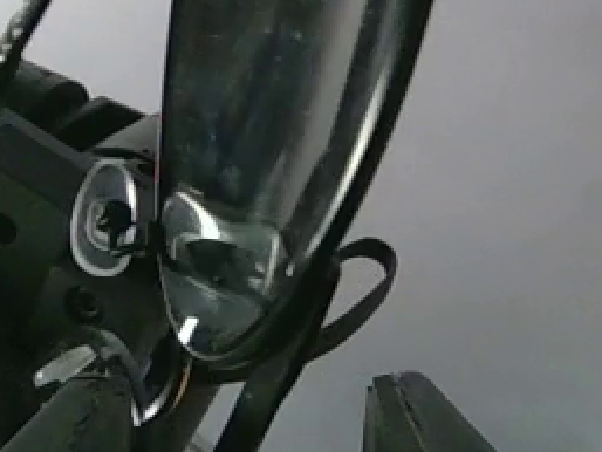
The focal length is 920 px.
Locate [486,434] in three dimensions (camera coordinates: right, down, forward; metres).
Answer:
(0.142, 0.158, 0.744)

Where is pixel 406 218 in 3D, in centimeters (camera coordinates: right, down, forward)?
(7.4, -0.6, 66.3)

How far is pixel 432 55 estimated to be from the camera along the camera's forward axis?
23.75 inches

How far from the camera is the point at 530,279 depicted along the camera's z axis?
0.674 metres

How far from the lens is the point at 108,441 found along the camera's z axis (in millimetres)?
79

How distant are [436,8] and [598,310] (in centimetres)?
25.1

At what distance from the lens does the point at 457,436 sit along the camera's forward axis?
79 millimetres

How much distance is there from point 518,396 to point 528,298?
0.285 ft

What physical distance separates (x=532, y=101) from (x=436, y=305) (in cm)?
17.1

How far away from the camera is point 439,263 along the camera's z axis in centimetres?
67.7

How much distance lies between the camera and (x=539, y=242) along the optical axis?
658mm

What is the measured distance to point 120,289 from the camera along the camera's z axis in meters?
0.160

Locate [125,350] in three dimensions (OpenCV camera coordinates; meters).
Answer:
(-0.030, 0.021, 0.158)

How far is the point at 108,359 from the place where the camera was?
0.522 feet

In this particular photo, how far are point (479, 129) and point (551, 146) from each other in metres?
0.049

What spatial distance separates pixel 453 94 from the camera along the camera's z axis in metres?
0.614

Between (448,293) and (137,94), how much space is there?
26.8cm
